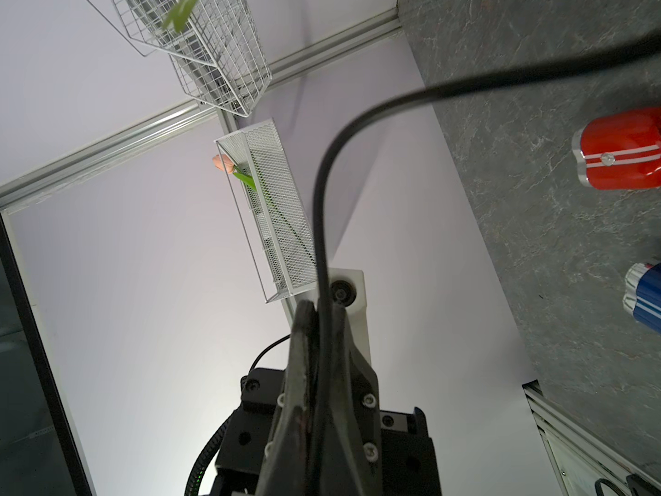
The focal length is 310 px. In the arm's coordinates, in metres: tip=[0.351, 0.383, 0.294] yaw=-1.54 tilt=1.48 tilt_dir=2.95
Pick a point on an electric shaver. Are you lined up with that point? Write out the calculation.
Electric shaver: at (632, 147)
Going straight down, the gripper lands at: (350, 410)
Gap right in the picture ≈ 0.005 m
Gap up in the picture ≈ -0.154 m (as if seen from straight overhead; perspective puts the point's pixel above the landing spot)
Picture right, in the arm's axes = (cos(yaw), sin(yaw)) = (cos(-1.54), sin(-1.54)) = (0.031, -1.000)
Picture up, in the arm's axes = (-sin(yaw), cos(yaw)) = (1.000, 0.031)
Move = gap right × picture right + gap up × picture up = 0.005 × (0.031, -1.000) + (-0.154) × (1.000, 0.031) = (-0.154, -0.010) m
Target = tip + move = (0.351, 0.383) + (-0.154, -0.010) = (0.197, 0.373) m
Distance to move = √((-0.154)² + (-0.010)²) = 0.154 m
Lined up (within 0.02 m)? 0.154 ≥ 0.02, so no
